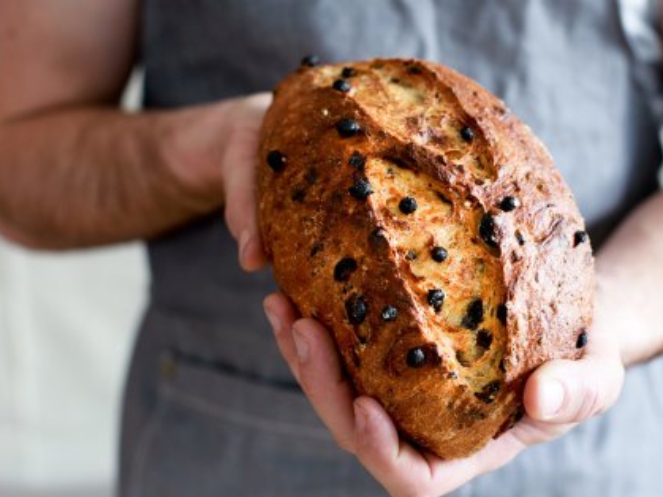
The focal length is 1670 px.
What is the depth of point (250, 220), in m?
0.87
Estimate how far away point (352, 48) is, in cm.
97.5
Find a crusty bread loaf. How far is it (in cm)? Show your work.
Location: (424, 241)
Opposite edges: (323, 67), (519, 415)
Size in pixels = sqrt((519 - 323)^2 + (415 - 67)^2) = 399 px
Actual size: about 19.5 cm
Distance = focal length * actual size / size in pixels = 1670 * 19.5 / 399 = 81.6 cm
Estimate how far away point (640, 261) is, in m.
0.94
